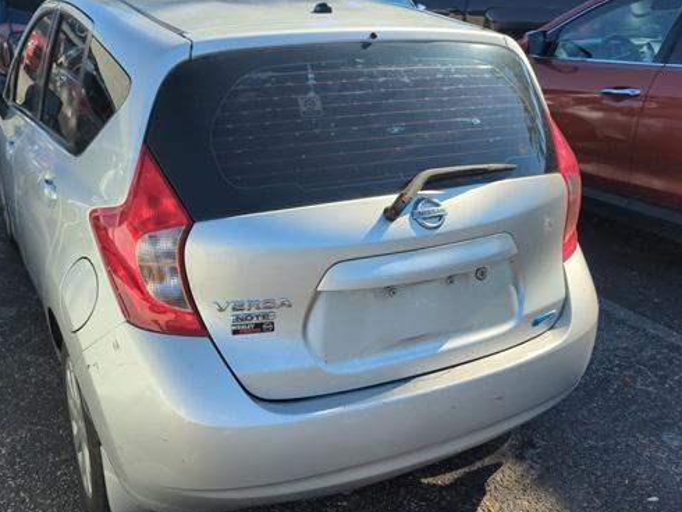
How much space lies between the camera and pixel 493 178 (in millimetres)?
2332

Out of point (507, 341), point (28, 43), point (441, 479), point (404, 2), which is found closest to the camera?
point (507, 341)

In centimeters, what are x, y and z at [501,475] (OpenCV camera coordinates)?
(62, 85, 281)

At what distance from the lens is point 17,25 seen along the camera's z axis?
21.1 feet

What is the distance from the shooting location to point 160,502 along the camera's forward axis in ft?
6.74

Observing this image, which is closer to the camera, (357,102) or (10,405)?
(357,102)

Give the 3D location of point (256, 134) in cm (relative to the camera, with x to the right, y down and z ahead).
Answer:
(-24, -35, 209)

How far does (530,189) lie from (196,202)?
43.1 inches

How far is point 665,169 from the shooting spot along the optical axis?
4.29 metres

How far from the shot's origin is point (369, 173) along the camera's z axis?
85.2 inches

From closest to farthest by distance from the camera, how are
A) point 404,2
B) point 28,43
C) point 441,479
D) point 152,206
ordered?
point 152,206 < point 441,479 < point 28,43 < point 404,2

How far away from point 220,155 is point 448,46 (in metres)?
0.91

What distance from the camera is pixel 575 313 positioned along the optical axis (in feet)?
8.24

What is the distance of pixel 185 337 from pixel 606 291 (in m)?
3.16

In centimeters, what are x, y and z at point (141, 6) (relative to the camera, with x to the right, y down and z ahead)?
(-74, -93, 274)

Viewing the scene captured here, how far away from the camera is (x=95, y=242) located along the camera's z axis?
2173 mm

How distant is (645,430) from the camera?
10.1 feet

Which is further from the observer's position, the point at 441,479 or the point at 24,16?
the point at 24,16

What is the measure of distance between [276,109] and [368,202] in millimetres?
380

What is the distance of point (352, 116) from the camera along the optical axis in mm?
2224

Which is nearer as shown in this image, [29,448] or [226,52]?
[226,52]

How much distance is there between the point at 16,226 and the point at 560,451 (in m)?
2.84

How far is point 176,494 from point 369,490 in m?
0.92
